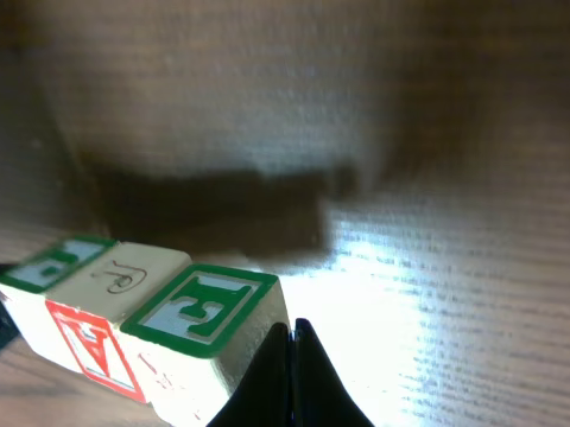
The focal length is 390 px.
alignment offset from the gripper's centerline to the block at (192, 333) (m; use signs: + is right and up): (-0.02, 0.01)
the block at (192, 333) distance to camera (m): 0.09
